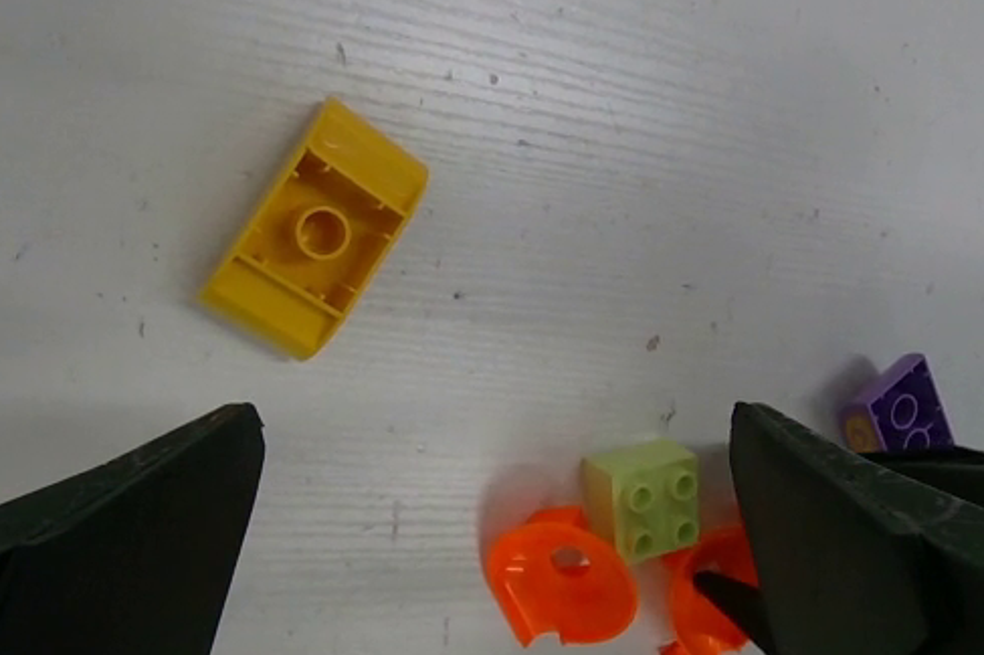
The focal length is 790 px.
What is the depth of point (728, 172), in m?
0.26
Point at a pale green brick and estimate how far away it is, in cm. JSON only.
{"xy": [643, 486], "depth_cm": 24.3}
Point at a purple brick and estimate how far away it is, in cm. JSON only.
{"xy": [894, 415], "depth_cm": 28.6}
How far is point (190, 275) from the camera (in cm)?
20.1
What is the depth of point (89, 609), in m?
0.09
